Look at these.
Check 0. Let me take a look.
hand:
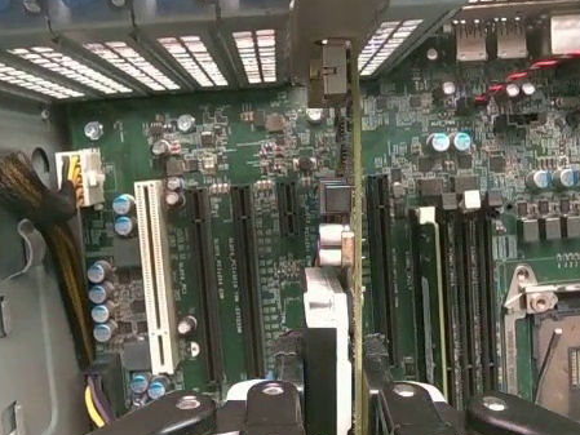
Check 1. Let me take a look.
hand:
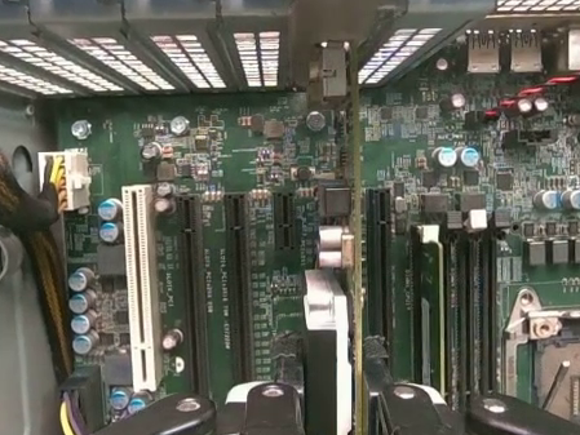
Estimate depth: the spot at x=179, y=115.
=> about 218 mm
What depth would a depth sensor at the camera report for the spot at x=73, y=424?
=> about 195 mm
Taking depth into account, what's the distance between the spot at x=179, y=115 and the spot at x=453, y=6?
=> about 136 mm
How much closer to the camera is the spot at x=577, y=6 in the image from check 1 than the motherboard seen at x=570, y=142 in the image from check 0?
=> 58 mm
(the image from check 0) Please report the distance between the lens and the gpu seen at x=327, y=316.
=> about 131 mm
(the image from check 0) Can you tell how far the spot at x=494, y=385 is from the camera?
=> about 239 mm
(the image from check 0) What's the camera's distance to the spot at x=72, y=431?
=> about 224 mm
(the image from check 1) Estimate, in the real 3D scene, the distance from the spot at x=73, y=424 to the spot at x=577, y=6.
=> about 242 mm
